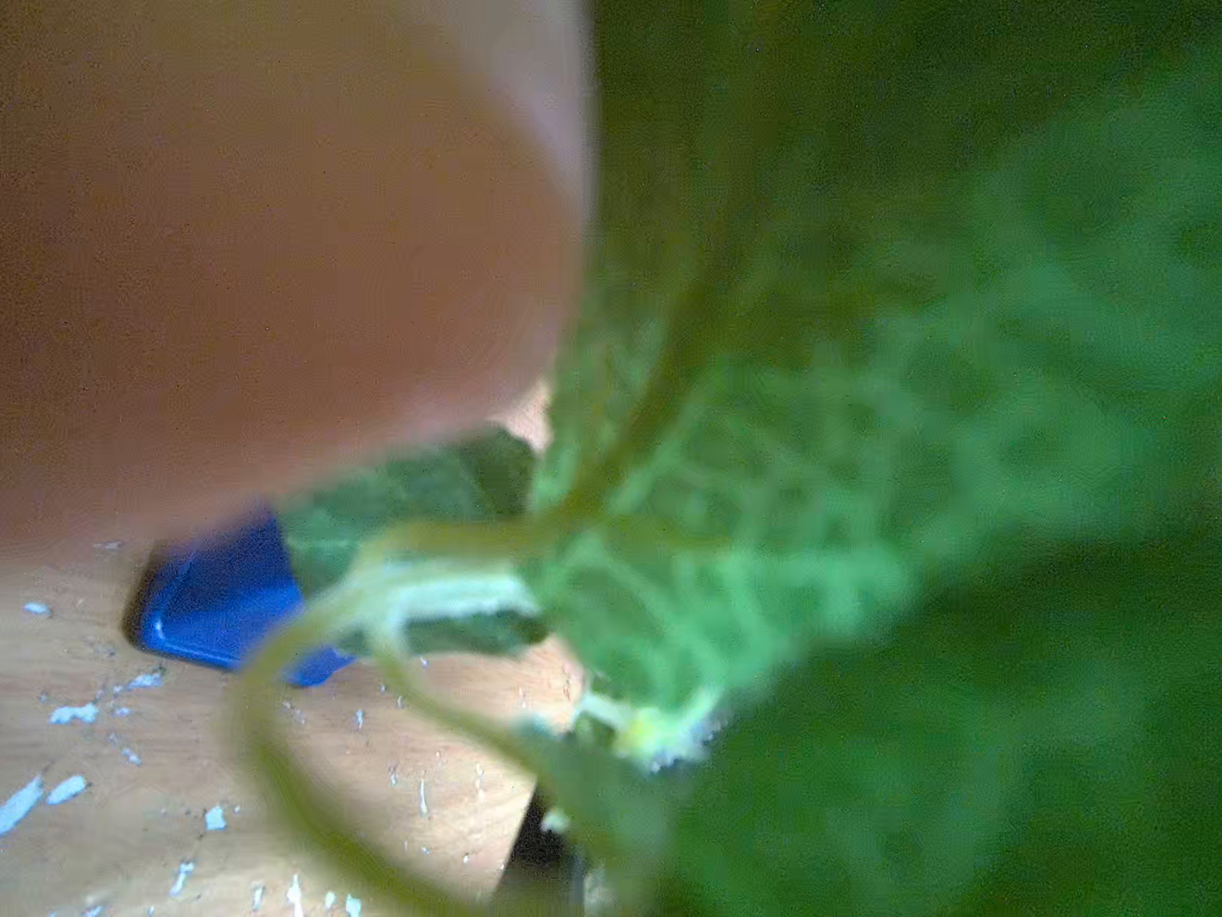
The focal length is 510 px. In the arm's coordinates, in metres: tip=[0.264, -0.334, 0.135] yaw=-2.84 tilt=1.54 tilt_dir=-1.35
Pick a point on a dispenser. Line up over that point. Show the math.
Dispenser: at (213, 605)
Spot straight below the gripper: (115, 880)
Gap right in the picture ≈ -0.029 m, after correcting for the viewing angle (in raw pixels, the point is right of the landing spot)
Gap up in the picture ≈ 0.050 m
Picture right, in the arm's axes = (cos(yaw), sin(yaw)) = (cos(-2.84), sin(-2.84)) = (-0.955, -0.297)
Picture up, in the arm's axes = (-sin(yaw), cos(yaw)) = (0.297, -0.955)
Move = gap right × picture right + gap up × picture up = -0.029 × (-0.955, -0.297) + 0.050 × (0.297, -0.955) = (0.043, -0.039) m
New position = tip + move = (0.264, -0.334) + (0.043, -0.039) = (0.307, -0.373) m
Distance to move = √(0.043² + (-0.039)²) = 0.058 m
Already lined up (within 0.02 m)? 0.058 ≥ 0.02, so no
